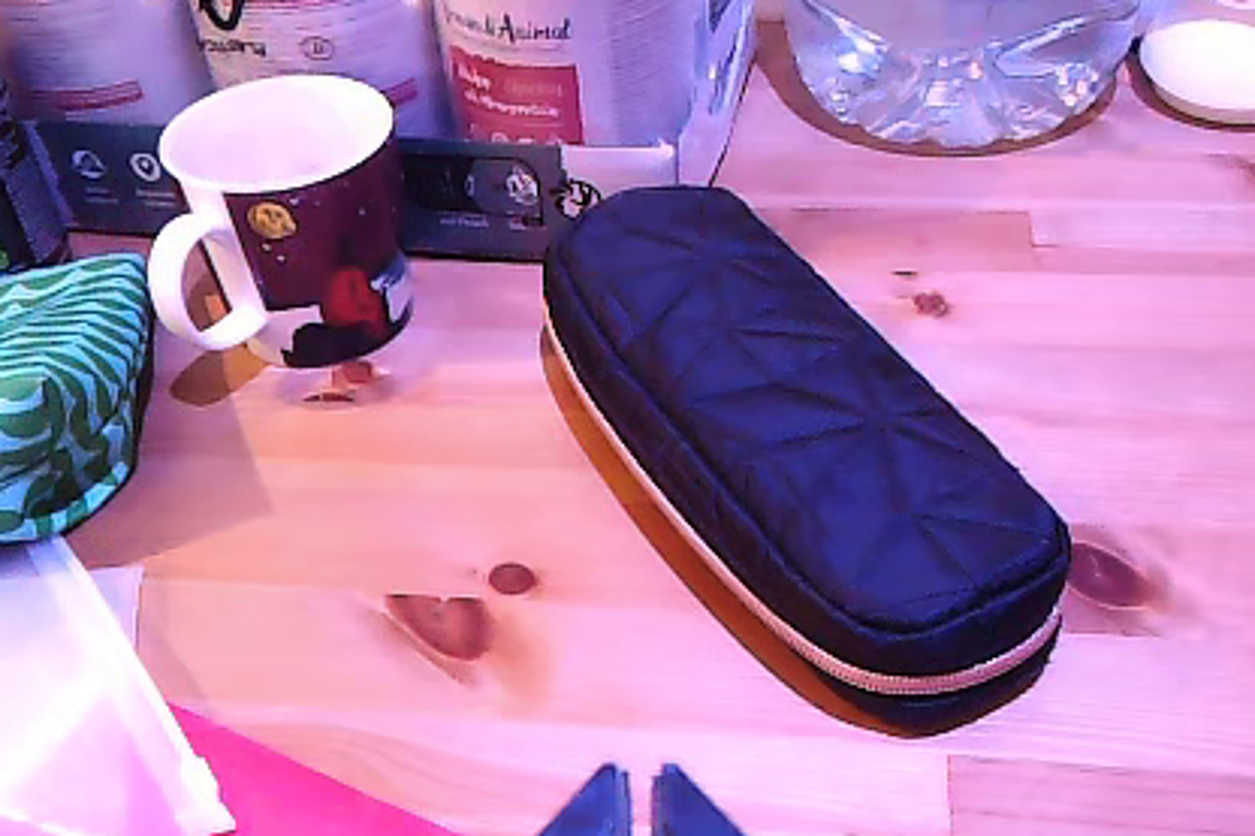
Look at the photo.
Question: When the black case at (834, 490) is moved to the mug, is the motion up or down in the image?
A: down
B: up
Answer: B

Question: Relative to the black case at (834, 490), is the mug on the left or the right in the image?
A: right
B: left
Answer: B

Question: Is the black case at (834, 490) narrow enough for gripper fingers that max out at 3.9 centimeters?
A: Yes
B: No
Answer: B

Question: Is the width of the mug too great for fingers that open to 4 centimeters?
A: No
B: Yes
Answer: B

